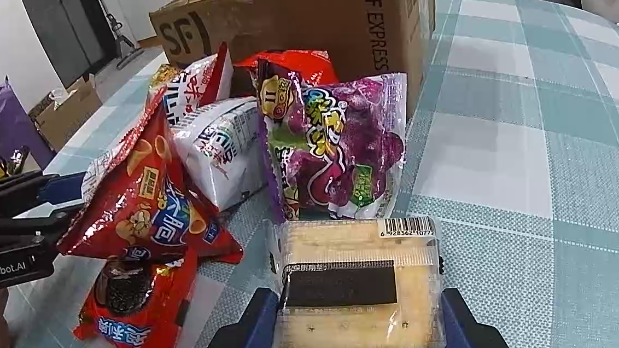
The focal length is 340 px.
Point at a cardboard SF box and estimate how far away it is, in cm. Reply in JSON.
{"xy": [361, 1], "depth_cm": 15.4}
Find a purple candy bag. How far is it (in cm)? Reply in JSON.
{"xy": [333, 139], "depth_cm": 14.8}
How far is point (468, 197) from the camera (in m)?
0.176
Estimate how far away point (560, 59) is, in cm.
26.7
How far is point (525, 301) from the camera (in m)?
0.135
